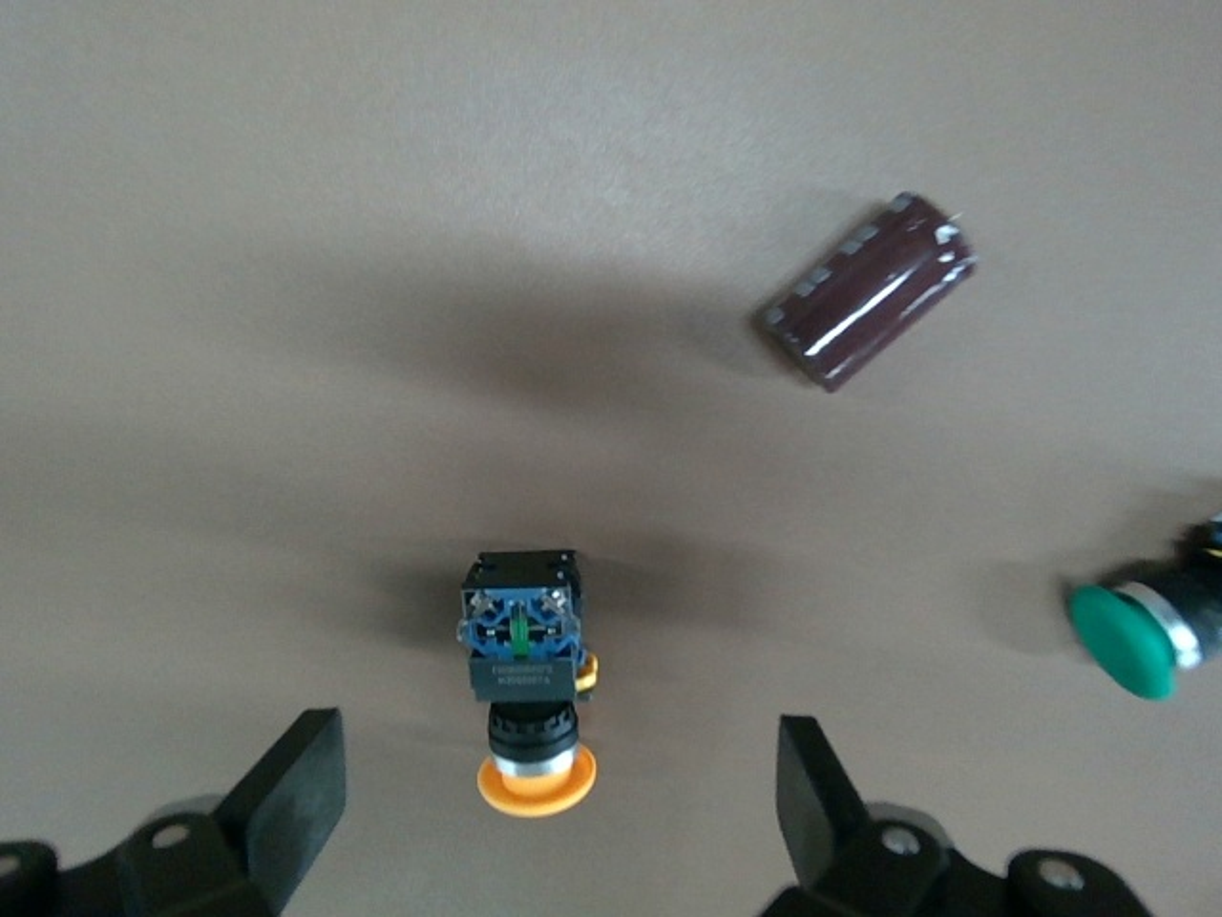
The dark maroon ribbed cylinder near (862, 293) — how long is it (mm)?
About 54 millimetres
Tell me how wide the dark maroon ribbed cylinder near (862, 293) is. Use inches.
About 1.2 inches
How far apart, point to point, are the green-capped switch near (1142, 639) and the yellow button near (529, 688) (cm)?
About 18.8 centimetres
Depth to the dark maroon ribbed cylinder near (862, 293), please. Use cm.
About 19.6 centimetres
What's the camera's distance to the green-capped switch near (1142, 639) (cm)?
About 22.3 centimetres
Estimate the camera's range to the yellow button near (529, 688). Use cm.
About 22.4 centimetres
